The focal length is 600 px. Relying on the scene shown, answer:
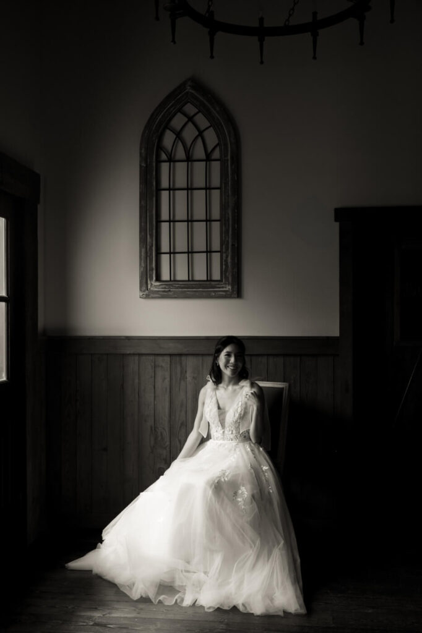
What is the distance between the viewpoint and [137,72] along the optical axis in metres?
4.15

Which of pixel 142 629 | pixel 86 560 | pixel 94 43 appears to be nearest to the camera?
pixel 142 629

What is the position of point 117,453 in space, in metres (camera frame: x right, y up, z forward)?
(-0.65, -0.95, 4.18)

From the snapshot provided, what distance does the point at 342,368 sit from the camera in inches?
158

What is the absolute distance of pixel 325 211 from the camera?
4.03 metres

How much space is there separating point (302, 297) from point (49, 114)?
2.18m

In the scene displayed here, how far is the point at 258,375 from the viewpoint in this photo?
407 centimetres

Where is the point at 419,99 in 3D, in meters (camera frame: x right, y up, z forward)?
(1.37, 1.43, 3.96)

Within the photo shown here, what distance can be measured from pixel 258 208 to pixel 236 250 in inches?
12.7

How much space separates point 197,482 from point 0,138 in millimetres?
2297

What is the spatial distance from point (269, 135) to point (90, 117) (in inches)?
49.3

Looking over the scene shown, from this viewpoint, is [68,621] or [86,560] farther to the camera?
[86,560]

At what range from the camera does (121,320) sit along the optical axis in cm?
418

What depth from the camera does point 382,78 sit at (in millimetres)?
3984

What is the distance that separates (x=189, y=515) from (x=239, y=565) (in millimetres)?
353

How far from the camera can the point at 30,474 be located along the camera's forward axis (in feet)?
13.0

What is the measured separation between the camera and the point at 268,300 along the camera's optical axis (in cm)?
407

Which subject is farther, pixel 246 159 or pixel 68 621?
pixel 246 159

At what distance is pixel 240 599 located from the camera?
9.78 ft

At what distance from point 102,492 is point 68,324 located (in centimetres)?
119

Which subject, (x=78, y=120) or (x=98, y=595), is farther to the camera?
(x=78, y=120)

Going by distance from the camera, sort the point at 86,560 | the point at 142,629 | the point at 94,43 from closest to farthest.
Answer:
1. the point at 142,629
2. the point at 86,560
3. the point at 94,43

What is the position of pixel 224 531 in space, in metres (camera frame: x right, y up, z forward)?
(0.07, -1.11, 3.10)
